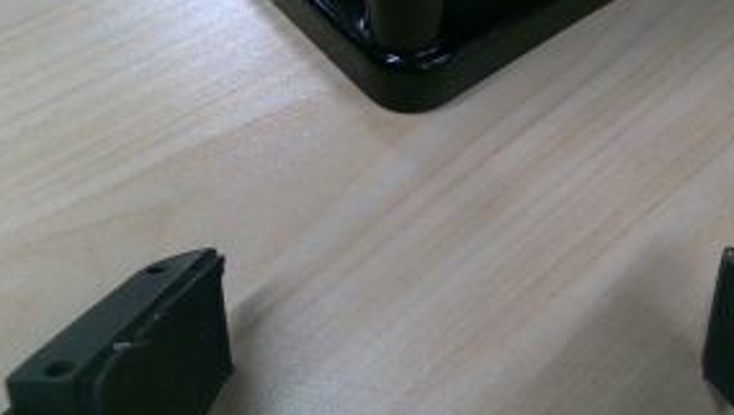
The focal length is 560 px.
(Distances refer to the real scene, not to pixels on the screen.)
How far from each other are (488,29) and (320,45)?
1.59 inches

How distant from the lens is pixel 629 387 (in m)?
0.094

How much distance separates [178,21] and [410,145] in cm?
7.0

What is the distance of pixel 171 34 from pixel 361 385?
100mm

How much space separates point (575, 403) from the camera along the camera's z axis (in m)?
0.094

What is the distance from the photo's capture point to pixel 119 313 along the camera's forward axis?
7.0cm

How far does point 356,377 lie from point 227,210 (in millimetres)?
45

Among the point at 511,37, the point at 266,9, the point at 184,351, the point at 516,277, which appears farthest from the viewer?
the point at 266,9

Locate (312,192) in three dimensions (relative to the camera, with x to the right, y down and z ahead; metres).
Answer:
(-0.011, -0.003, 0.119)

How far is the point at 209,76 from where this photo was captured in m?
0.138

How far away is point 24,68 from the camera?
142 millimetres

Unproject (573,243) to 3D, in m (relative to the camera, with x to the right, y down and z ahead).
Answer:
(0.041, 0.007, 0.109)

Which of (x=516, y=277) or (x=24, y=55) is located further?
(x=24, y=55)

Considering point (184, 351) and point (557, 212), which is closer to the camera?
point (184, 351)

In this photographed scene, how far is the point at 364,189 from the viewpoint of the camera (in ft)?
0.389

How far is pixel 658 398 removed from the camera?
9.3 cm

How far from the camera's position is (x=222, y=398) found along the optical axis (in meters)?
0.099

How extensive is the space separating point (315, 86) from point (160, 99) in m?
0.036

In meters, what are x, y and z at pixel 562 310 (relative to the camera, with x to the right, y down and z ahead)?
(0.037, 0.019, 0.102)

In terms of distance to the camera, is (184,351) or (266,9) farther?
(266,9)

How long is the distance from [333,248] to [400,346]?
2.4cm

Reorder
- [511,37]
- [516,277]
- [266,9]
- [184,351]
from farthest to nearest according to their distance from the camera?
[266,9]
[511,37]
[516,277]
[184,351]

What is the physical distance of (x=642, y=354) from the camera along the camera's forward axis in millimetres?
97
